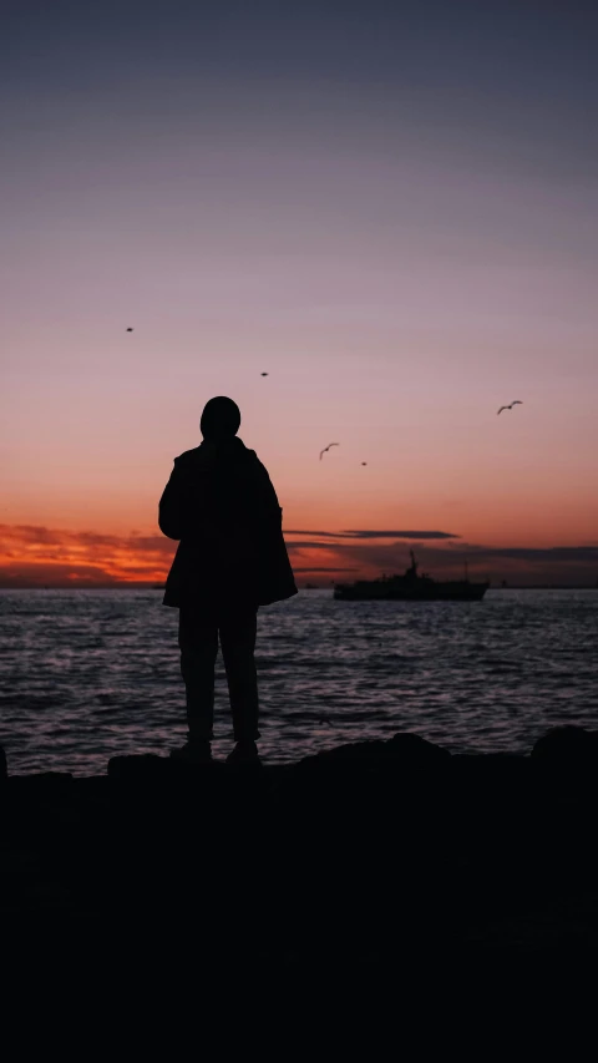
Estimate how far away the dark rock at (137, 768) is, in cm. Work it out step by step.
Edge pixels: (107, 768), (168, 766)
Actual span ≈ 37.6 cm
Apparent span = sqrt((168 - 107)^2 + (768 - 766)^2) = 61 px
Focal length ≈ 940 px
Depth = focal length * actual span / apparent span = 940 * 37.6 / 61 = 579.4 cm
